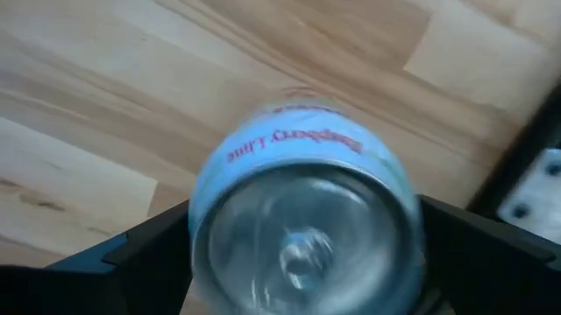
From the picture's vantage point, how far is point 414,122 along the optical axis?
0.589 ft

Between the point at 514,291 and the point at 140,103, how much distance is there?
19.5cm

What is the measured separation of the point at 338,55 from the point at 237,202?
0.124 metres

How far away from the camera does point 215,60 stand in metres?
0.170

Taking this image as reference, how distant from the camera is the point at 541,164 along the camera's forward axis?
0.539 ft

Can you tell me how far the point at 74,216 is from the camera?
0.671ft

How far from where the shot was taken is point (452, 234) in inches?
3.27

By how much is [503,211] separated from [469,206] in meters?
0.025

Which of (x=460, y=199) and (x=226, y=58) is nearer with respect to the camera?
(x=226, y=58)

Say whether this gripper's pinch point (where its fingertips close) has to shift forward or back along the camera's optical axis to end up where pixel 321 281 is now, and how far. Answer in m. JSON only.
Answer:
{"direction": "back", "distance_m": 0.025}

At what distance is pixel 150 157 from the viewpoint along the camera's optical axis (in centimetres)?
19.0

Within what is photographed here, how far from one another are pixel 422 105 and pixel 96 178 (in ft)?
0.725

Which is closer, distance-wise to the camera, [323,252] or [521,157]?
[323,252]

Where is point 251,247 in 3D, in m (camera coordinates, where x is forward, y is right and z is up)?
(0.082, -0.010, -0.026)

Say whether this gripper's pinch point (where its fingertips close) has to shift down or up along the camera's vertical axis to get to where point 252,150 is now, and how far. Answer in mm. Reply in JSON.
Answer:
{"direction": "up", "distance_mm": 20}

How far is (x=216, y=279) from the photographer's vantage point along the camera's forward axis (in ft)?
0.274

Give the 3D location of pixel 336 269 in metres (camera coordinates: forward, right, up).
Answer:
(0.085, 0.015, -0.033)

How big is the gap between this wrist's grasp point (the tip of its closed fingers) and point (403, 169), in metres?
0.105

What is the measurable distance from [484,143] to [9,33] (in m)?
0.299

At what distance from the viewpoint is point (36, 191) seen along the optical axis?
0.651 ft

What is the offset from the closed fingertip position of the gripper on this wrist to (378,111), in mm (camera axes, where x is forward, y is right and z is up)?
(69, 47, 48)

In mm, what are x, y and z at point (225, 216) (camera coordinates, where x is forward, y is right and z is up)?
(79, -17, -16)

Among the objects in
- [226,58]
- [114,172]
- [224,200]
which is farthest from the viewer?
[114,172]

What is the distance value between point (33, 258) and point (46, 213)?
0.044m

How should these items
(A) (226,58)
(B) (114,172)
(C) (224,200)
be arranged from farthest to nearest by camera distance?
1. (B) (114,172)
2. (A) (226,58)
3. (C) (224,200)

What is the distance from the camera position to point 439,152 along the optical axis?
185mm
